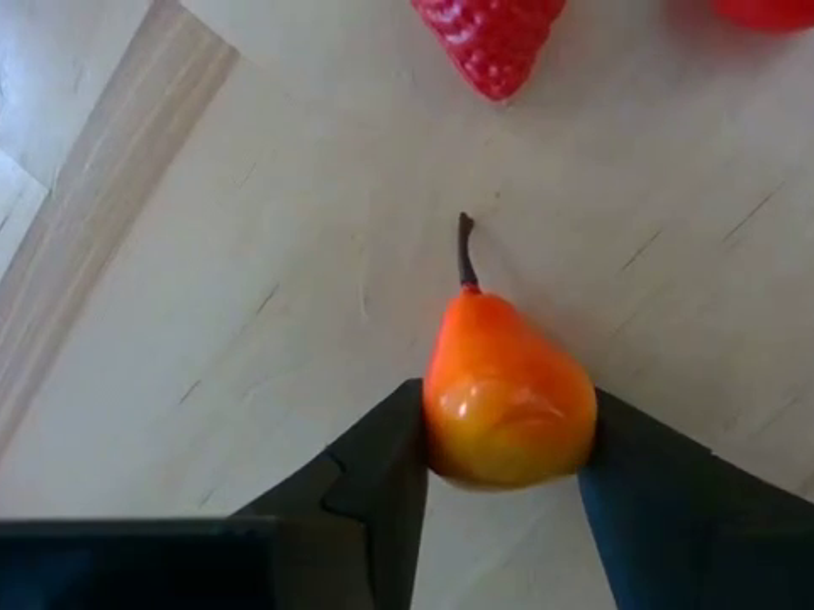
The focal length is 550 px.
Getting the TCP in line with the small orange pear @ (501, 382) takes 0.002 m left and 0.015 m up.
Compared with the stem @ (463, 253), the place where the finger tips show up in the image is lower.
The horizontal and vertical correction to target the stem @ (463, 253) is 0.008 m left and 0.029 m up.
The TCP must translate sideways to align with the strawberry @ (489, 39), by 0.004 m left.
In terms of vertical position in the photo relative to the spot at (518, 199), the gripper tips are further down.
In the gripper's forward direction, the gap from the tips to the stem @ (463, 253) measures 0.009 m.
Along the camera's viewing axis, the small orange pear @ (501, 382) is 0.086 m out.
